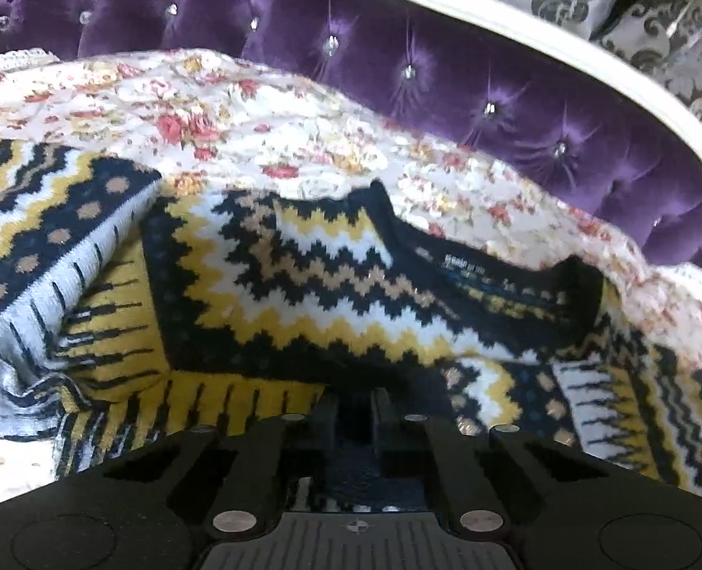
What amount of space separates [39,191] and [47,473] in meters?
0.13

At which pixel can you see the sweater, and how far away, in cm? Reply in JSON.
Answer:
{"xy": [306, 288], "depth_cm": 19.9}

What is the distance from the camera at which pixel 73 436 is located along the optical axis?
0.11 metres

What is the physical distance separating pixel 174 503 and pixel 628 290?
42.9 cm

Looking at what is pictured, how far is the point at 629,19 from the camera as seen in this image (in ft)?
1.07

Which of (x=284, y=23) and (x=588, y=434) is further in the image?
(x=284, y=23)

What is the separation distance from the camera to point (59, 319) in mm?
125

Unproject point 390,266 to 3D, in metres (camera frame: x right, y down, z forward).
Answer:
(0.022, -0.010, 0.230)

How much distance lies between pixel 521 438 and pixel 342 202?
0.639 ft

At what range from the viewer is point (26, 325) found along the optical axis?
0.11m

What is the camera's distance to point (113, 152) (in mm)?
200

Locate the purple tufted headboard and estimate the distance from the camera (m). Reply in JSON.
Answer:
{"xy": [474, 58], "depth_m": 0.391}

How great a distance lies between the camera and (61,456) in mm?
104

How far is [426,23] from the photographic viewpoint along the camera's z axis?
0.39 meters

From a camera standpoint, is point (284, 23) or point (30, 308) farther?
point (284, 23)

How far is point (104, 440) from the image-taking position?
11.5 cm

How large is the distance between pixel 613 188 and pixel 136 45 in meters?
0.58

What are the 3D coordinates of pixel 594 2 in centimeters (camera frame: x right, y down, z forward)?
(26.8, -31.9, 32.6)

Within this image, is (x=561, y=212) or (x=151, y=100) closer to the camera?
(x=151, y=100)
